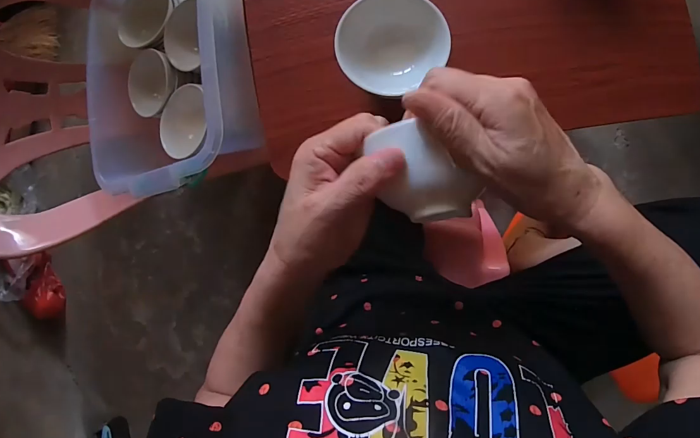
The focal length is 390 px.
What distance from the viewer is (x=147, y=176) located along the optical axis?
419mm

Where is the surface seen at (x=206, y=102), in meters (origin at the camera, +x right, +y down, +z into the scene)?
(-0.160, -0.124, 0.390)

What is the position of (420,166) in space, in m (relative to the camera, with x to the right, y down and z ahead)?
(0.040, -0.030, 0.218)

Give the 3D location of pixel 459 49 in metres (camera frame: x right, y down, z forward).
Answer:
(0.117, -0.191, 0.396)

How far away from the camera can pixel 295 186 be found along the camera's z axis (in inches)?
9.71

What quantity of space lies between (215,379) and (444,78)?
32.1cm

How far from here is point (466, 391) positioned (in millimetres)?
244

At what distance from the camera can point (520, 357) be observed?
0.909 ft

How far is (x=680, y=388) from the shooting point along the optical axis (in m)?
0.188

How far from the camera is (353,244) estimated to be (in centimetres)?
28.1

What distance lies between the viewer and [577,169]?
192 mm

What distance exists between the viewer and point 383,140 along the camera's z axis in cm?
22.8

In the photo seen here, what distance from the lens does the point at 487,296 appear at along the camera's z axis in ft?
1.286
